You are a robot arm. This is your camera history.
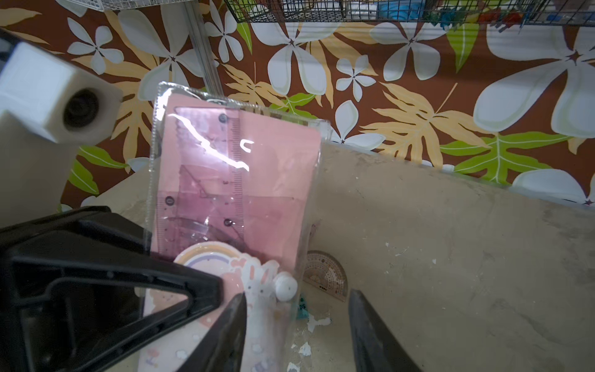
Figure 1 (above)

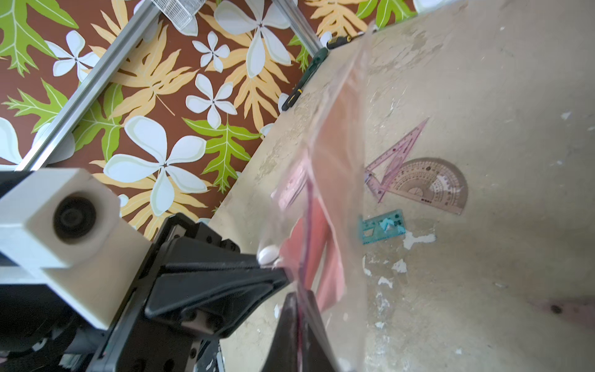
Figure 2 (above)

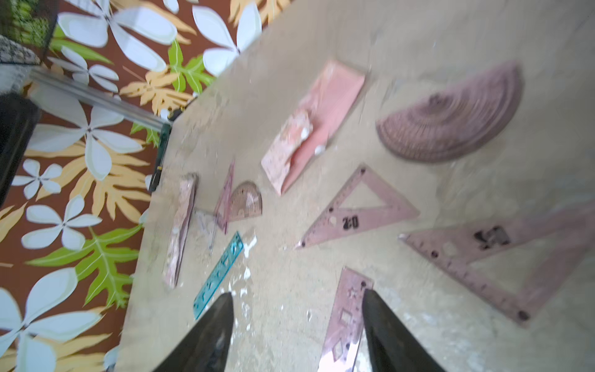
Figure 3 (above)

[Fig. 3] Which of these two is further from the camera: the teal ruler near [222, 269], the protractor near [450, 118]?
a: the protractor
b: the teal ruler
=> b: the teal ruler
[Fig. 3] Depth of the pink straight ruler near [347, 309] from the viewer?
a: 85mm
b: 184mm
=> b: 184mm
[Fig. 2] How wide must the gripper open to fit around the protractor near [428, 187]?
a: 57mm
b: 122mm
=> a: 57mm
